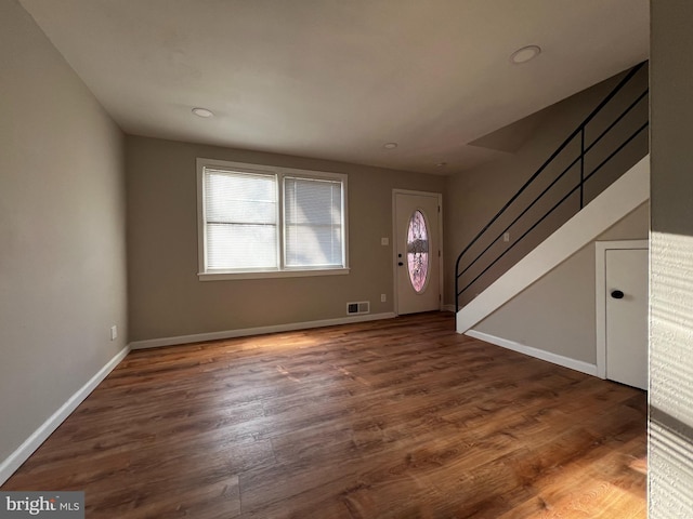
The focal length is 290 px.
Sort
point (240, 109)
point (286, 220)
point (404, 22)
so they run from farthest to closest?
point (286, 220), point (240, 109), point (404, 22)

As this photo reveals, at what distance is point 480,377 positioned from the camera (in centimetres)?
247

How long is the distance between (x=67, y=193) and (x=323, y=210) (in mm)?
2855

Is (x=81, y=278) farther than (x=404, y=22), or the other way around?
(x=81, y=278)

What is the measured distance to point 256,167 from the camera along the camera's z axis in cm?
389

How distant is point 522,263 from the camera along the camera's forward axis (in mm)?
3014

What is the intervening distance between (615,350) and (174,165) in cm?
487

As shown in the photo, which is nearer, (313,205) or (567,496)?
(567,496)

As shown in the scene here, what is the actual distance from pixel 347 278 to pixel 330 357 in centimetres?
169

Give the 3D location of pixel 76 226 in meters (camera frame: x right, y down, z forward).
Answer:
(-2.03, -0.25, 2.15)

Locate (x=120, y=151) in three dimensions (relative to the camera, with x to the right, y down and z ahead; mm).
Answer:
(-2496, -1191, 3168)

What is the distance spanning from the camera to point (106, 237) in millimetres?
2719

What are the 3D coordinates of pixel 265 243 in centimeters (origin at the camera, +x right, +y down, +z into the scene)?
(-113, -22, 400)

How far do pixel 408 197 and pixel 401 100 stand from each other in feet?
8.08

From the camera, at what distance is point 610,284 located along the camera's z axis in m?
2.38

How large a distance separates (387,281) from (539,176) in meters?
2.66

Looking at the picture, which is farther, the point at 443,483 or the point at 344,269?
the point at 344,269

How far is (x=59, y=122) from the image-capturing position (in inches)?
77.2

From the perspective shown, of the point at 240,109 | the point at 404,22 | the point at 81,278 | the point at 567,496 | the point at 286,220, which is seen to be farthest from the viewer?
the point at 286,220

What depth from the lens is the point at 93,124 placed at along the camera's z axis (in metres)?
2.48

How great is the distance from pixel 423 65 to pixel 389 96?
47 cm

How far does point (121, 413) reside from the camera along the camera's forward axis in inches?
78.3

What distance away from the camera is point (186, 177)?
141 inches
